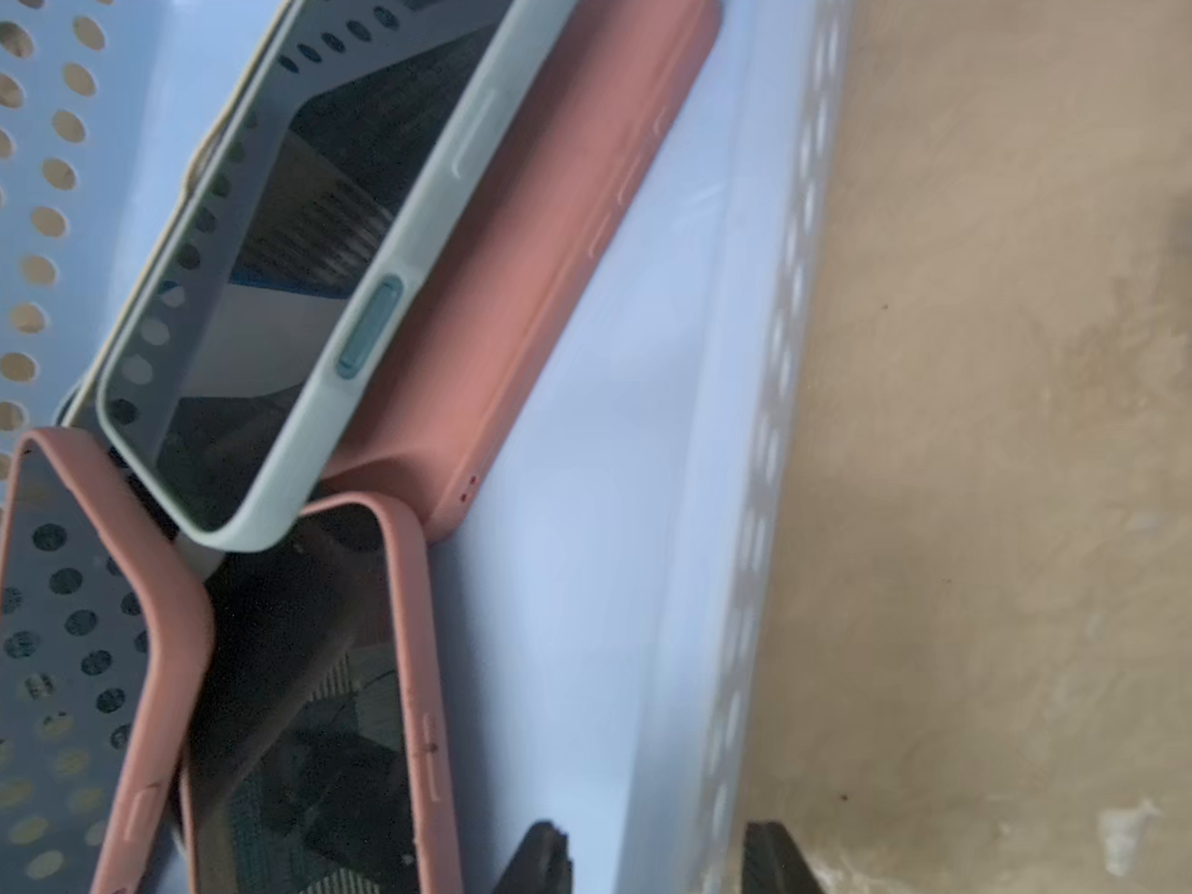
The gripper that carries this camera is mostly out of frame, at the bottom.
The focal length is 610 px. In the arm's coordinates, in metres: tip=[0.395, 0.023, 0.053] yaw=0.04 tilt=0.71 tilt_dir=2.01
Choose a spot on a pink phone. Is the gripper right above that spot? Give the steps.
Pink phone: at (315, 786)
Where the gripper would land: (721, 801)
Offset right in the picture: about -0.095 m
Offset up in the picture: about 0.000 m
Picture right, in the arm's axes = (cos(yaw), sin(yaw)) = (cos(0.04), sin(0.04)) = (0.999, 0.040)
Picture up, in the arm's axes = (-sin(yaw), cos(yaw)) = (-0.040, 0.999)
Move = offset right * picture right + offset up * picture up = -0.095 * (0.999, 0.040) + 0.000 * (-0.040, 0.999) = (-0.095, -0.004) m
New position = tip + move = (0.395, 0.023) + (-0.095, -0.004) = (0.300, 0.019) m
Length of the move = sqrt((-0.095)^2 + (-0.004)^2) = 0.095 m
Lined up (within 0.02 m)? 0.095 >= 0.02, so no
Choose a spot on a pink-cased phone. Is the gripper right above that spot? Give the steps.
Pink-cased phone: at (102, 627)
Where the gripper would land: (721, 801)
Offset right in the picture: about -0.158 m
Offset up in the picture: about 0.034 m
Picture right, in the arm's axes = (cos(yaw), sin(yaw)) = (cos(0.04), sin(0.04)) = (0.999, 0.040)
Picture up, in the arm's axes = (-sin(yaw), cos(yaw)) = (-0.040, 0.999)
Move = offset right * picture right + offset up * picture up = -0.158 * (0.999, 0.040) + 0.034 * (-0.040, 0.999) = (-0.159, 0.028) m
New position = tip + move = (0.395, 0.023) + (-0.159, 0.028) = (0.236, 0.051) m
Length of the move = sqrt((-0.159)^2 + 0.028^2) = 0.161 m
Lined up (within 0.02 m)? 0.161 >= 0.02, so no
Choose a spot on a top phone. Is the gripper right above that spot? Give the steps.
Top phone: at (393, 70)
Where the gripper would land: (721, 801)
Offset right in the picture: about -0.059 m
Offset up in the picture: about 0.144 m
Picture right, in the arm's axes = (cos(yaw), sin(yaw)) = (cos(0.04), sin(0.04)) = (0.999, 0.040)
Picture up, in the arm's axes = (-sin(yaw), cos(yaw)) = (-0.040, 0.999)
Move = offset right * picture right + offset up * picture up = -0.059 * (0.999, 0.040) + 0.144 * (-0.040, 0.999) = (-0.065, 0.141) m
New position = tip + move = (0.395, 0.023) + (-0.065, 0.141) = (0.330, 0.164) m
Length of the move = sqrt((-0.065)^2 + 0.141^2) = 0.155 m
Lined up (within 0.02 m)? 0.155 >= 0.02, so no
